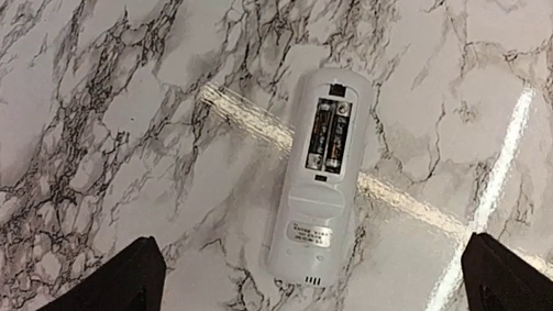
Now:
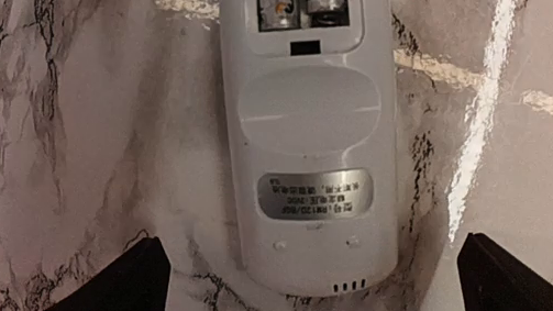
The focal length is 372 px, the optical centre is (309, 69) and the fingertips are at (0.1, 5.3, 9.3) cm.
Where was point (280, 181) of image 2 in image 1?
[298, 224]
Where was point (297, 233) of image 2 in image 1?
[298, 247]
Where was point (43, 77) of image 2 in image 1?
[188, 152]
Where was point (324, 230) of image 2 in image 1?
[309, 248]
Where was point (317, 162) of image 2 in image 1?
[314, 221]
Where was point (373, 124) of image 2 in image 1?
[339, 212]
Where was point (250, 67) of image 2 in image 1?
[297, 179]
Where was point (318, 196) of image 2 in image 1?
[310, 234]
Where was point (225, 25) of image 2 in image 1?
[292, 160]
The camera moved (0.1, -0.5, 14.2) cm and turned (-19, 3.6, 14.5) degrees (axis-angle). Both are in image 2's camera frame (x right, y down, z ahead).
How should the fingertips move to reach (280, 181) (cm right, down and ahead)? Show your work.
In image 1: (298, 224)
Lens distortion: too large to triangulate
Depth: about 8.5 cm
Right of the camera = (x - centre x) * depth / focal length = (280 - 309) * 8.5 / 372 = -0.7 cm
Down from the camera = (y - centre y) * depth / focal length = (181 - 69) * 8.5 / 372 = 2.6 cm
From the fingertips = (right, down, depth) - fingertips = (-0.7, 2.6, 8.5) - (0.1, 5.3, 9.3) = (-0.8, -2.7, -0.8) cm
Between the fingers? no
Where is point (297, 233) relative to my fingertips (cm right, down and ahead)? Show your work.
In image 1: (298, 247)
Lens distortion: too large to triangulate
Depth: about 8.5 cm
Right of the camera: about -0.3 cm
Down from the camera: about 4.0 cm
From the fingertips = (right, down, depth) - fingertips = (-0.3, 4.0, 8.5) - (0.1, 5.3, 9.3) = (-0.4, -1.3, -0.8) cm
Between the fingers? maybe
